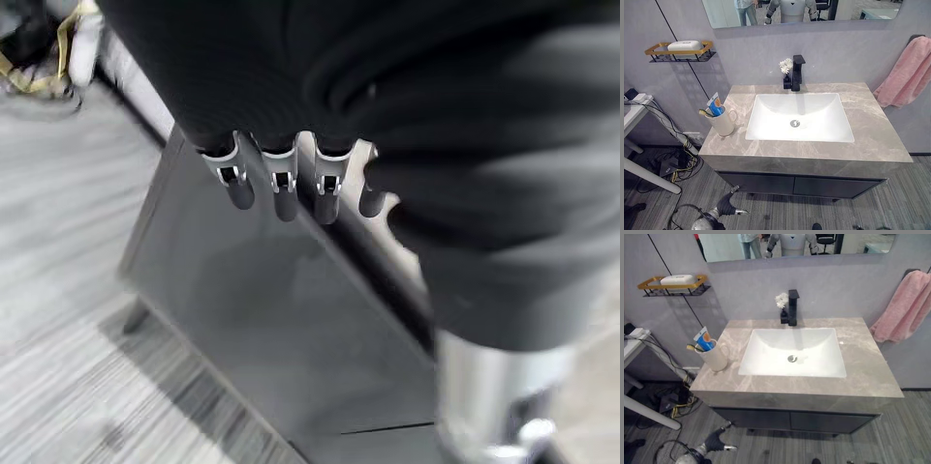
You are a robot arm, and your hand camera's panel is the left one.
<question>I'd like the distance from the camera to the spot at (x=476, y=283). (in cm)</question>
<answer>Roughly 6.5 centimeters</answer>
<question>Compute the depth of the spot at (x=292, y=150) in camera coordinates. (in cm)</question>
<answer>Roughly 14.5 centimeters</answer>
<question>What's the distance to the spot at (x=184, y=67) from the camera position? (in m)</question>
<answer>Roughly 0.067 meters</answer>
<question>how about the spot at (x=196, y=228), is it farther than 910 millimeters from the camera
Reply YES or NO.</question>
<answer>NO</answer>
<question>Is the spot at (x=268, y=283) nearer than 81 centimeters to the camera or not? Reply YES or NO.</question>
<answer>YES</answer>
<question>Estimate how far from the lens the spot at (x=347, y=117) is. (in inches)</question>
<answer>Roughly 2.7 inches</answer>
